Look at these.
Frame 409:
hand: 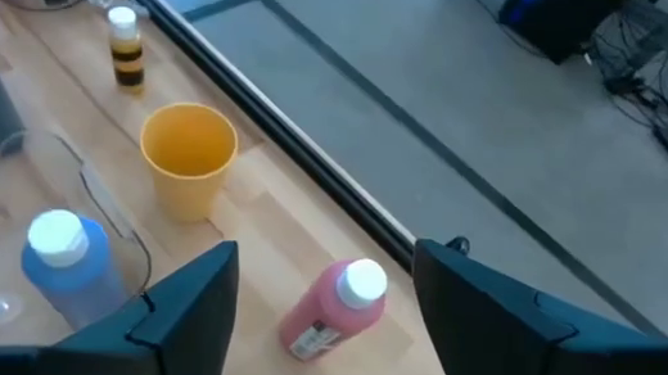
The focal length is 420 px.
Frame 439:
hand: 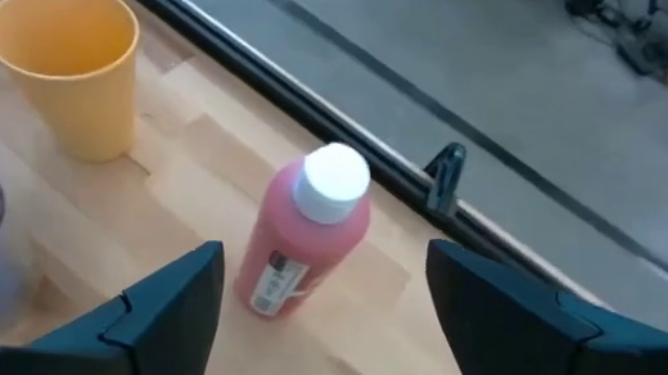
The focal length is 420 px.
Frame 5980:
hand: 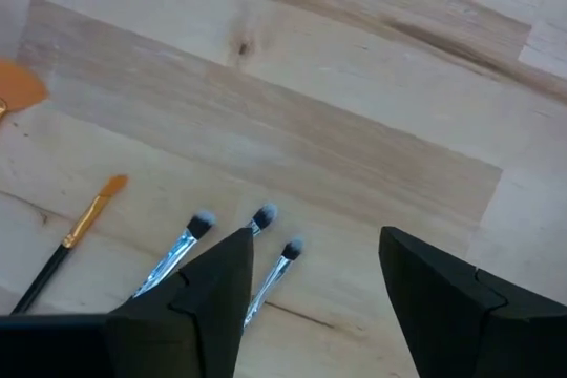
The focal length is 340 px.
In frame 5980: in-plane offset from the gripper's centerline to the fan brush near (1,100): Left 14.0 cm, then up 3.9 cm
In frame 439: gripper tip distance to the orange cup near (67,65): 27.3 cm
